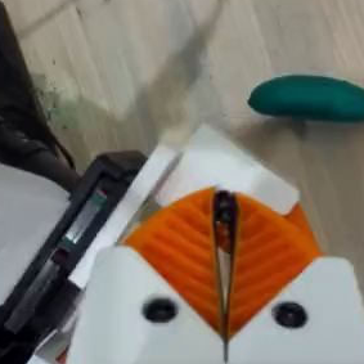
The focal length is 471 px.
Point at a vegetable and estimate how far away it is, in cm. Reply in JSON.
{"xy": [314, 99], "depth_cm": 33.5}
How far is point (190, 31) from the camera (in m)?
0.37
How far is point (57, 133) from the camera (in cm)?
40.8
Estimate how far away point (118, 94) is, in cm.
39.3
